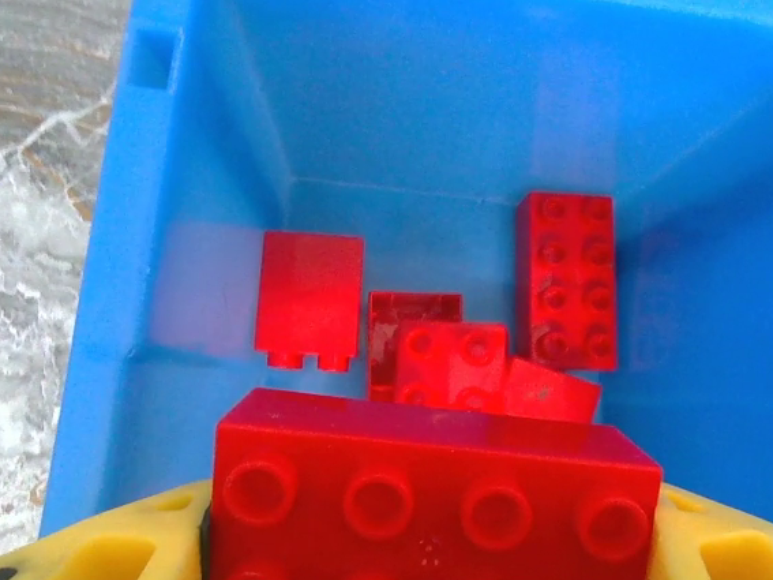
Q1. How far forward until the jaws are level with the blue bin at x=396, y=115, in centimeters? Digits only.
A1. 9.5

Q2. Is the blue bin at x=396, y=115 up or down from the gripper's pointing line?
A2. up

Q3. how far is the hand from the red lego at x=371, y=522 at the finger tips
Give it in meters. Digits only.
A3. 0.023

